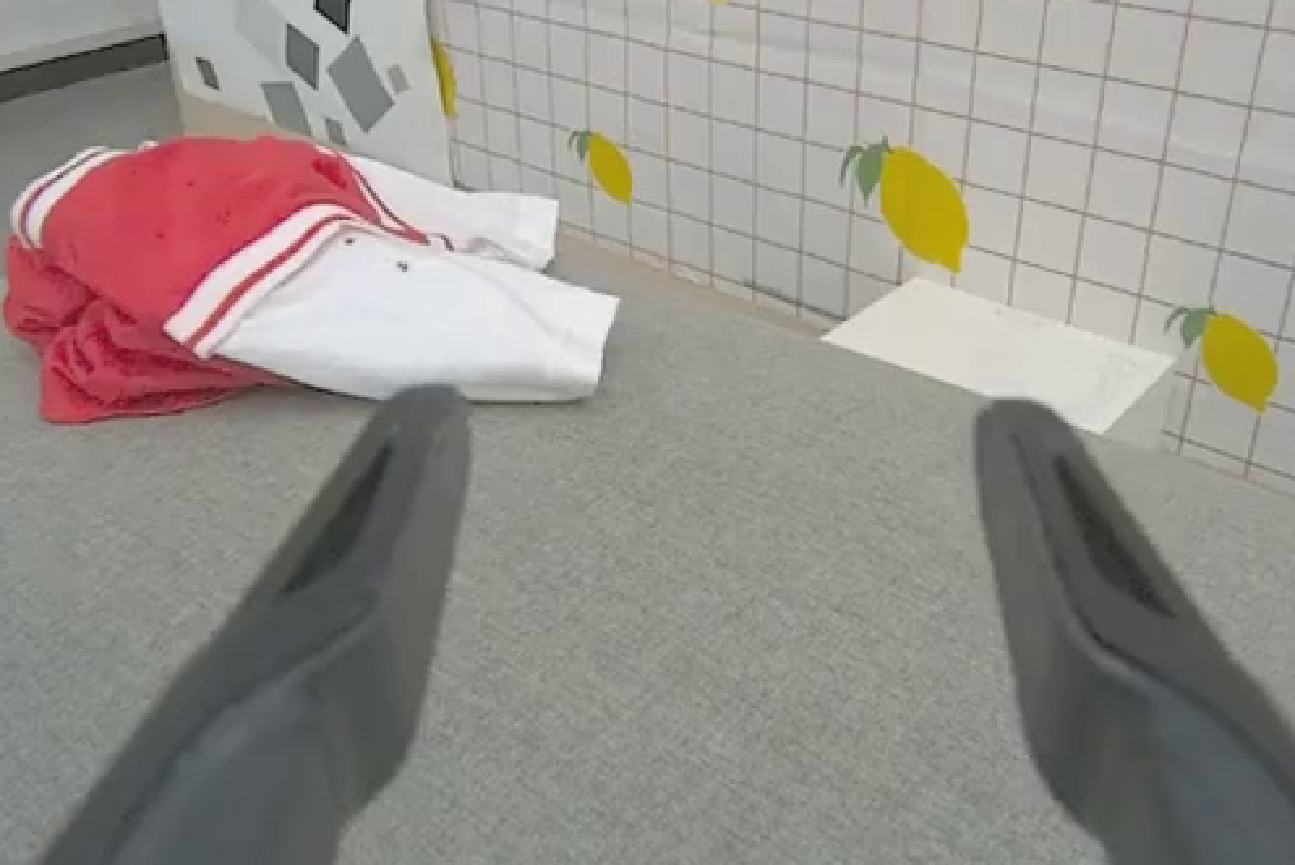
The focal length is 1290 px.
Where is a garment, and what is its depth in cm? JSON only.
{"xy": [225, 267], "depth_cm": 42.2}
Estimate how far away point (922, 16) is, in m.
0.954
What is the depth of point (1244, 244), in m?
0.861
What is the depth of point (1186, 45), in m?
0.839
